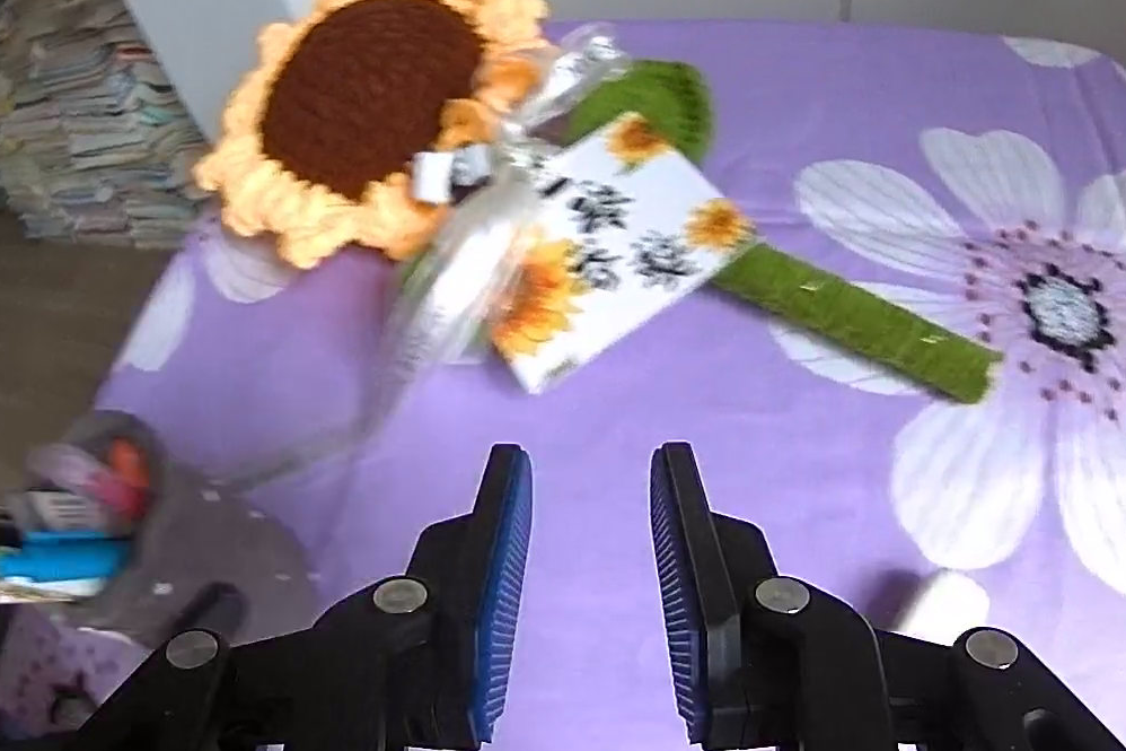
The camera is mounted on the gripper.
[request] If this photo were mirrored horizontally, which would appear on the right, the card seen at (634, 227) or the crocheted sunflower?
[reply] The crocheted sunflower.
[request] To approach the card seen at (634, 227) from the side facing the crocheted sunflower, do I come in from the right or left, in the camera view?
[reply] Left.
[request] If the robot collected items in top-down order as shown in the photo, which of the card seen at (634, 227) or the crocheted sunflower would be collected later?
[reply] The card.
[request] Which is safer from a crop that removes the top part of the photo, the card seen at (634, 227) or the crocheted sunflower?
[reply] The card.
